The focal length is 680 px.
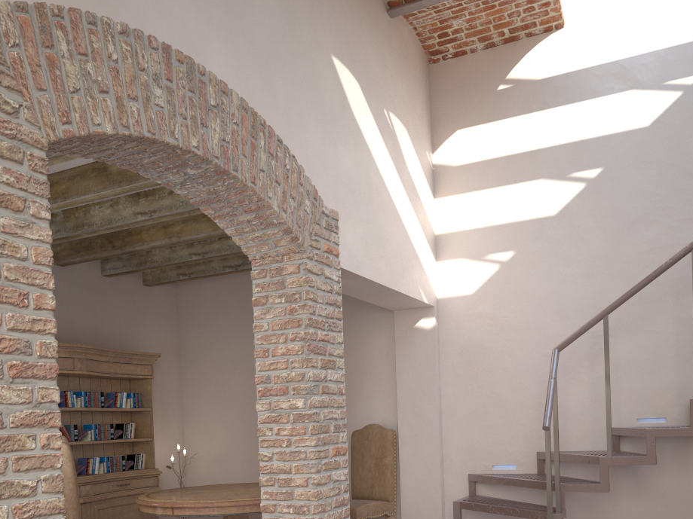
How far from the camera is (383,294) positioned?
5424 millimetres

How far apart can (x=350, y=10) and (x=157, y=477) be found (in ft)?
13.7

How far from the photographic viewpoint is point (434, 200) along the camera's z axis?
250 inches

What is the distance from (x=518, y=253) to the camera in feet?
19.4

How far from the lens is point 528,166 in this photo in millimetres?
6032

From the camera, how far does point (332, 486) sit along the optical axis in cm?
394

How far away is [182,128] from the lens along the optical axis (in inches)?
128

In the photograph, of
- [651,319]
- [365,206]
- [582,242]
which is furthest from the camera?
[582,242]

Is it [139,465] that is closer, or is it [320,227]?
[320,227]

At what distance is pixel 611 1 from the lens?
19.7ft

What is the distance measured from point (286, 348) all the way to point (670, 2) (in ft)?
13.4

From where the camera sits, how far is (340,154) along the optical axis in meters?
4.72

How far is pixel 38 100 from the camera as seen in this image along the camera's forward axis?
256cm

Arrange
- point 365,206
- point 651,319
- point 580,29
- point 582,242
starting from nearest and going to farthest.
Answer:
point 365,206
point 651,319
point 582,242
point 580,29

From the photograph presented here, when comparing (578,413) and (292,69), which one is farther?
(578,413)

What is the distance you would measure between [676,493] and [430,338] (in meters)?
2.36

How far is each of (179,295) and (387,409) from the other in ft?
8.89

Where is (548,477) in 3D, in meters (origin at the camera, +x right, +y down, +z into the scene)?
(1.29, 1.35, 4.16)

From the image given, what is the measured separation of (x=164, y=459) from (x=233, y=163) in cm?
427

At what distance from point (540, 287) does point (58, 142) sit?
4.08m

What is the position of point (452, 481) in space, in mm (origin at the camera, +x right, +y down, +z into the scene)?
(936, 1907, 5732)

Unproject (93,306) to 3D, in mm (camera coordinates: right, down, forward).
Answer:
(-2314, 428, 6410)

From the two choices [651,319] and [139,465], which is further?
[139,465]
